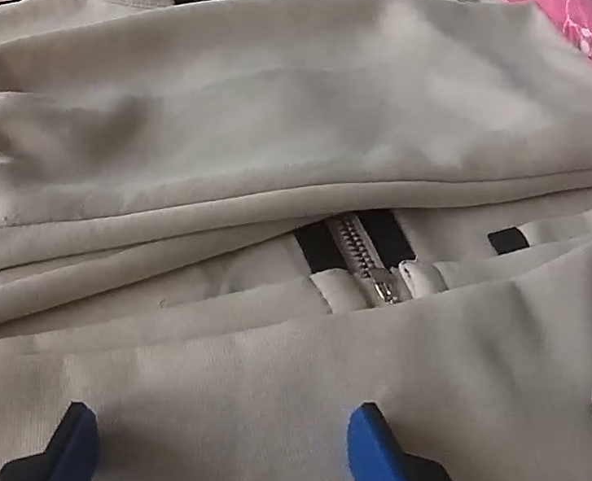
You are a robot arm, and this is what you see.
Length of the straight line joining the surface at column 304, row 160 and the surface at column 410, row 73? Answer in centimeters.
11.3 cm.
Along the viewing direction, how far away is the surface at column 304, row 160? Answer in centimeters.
17.9 cm.
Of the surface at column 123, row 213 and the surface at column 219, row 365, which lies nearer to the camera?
The surface at column 219, row 365.
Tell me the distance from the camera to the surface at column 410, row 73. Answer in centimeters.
25.4 cm.
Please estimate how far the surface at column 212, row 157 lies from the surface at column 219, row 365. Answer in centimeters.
8.8 cm.
